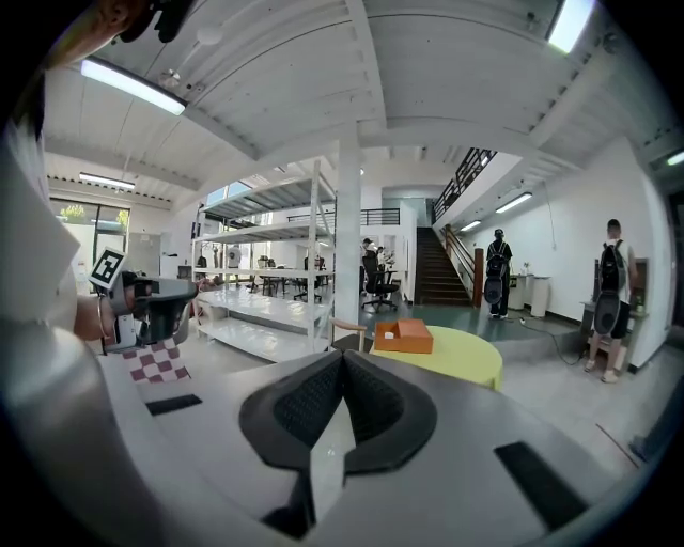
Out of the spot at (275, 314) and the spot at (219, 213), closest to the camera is the spot at (275, 314).
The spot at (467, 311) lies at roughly 9.0 feet from the camera.
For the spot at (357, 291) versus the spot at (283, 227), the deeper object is the spot at (357, 291).
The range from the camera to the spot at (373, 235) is 23.2 feet.
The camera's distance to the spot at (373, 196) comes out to 23.7 feet.
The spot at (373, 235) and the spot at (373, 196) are 6.6 feet apart.
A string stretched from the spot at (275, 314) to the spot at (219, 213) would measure 6.0 feet.
